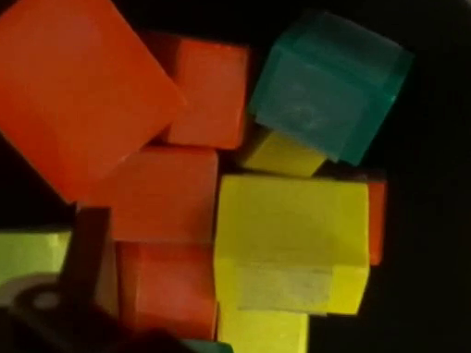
Would the green block seen at (329, 93) appear on the right or left if this photo were shown unmirrored? Right
Suppose the red block seen at (66, 83) gets towed away from the yellow block seen at (292, 227). Which side of the red block seen at (66, 83) is at the front, right or left? Left
Suppose a detector swapped the horizontal pixel positions of the green block seen at (329, 93) and the red block seen at (66, 83), with x growing rightward. Would the x-value it gives the green block seen at (329, 93) be too small or too large? Too small
Treated as a south-up map, would the yellow-green block seen at (12, 259) lie to the north of the green block seen at (329, 93)? Yes
To make space for a caption beside the yellow block seen at (292, 227), away from the yellow-green block seen at (12, 259), should the image be padded on the right or left edge? Right
